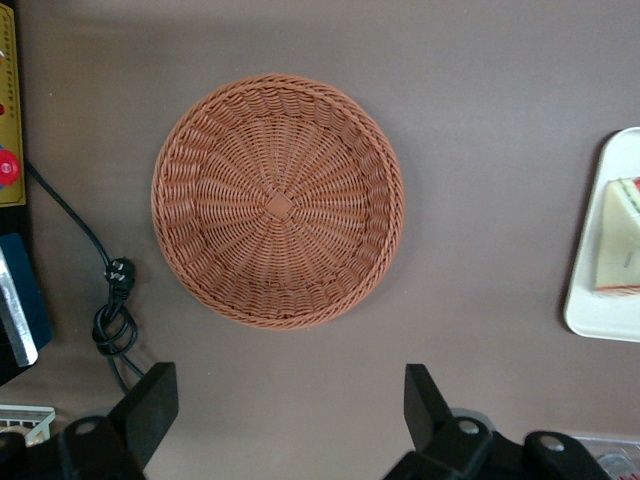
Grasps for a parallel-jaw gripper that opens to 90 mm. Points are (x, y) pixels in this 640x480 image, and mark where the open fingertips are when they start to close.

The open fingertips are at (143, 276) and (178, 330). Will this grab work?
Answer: No

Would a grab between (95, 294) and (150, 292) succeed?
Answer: Yes

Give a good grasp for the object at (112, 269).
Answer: [[100, 286], [141, 305]]

